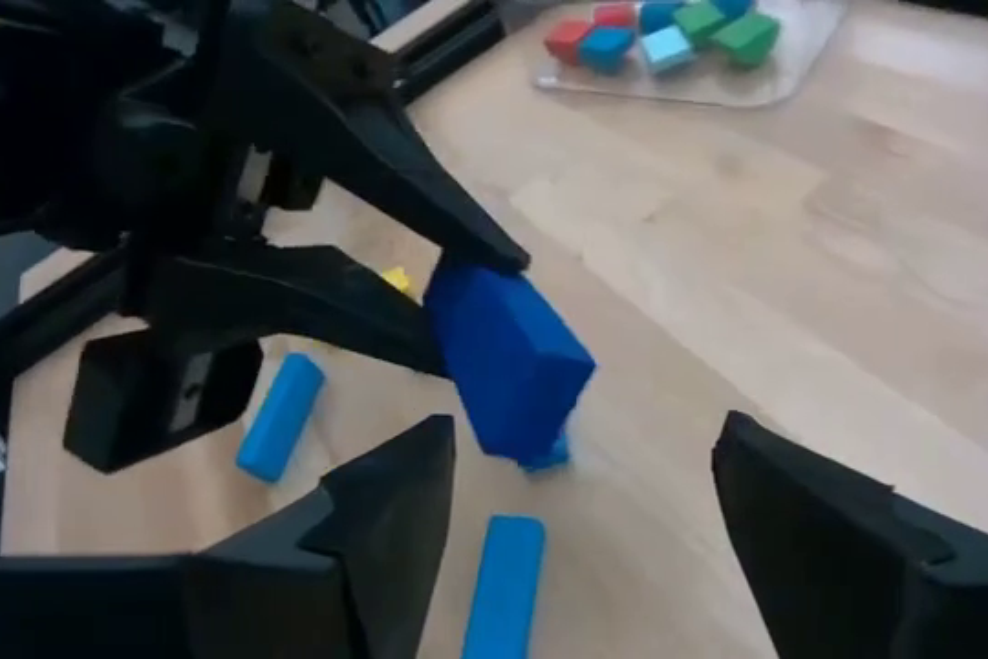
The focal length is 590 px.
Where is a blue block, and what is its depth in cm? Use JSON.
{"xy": [282, 418], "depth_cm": 35.4}
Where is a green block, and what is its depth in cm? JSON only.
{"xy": [745, 39], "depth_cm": 41.2}
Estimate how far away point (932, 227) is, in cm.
30.4
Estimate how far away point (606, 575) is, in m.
0.257
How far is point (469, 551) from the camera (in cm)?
28.5
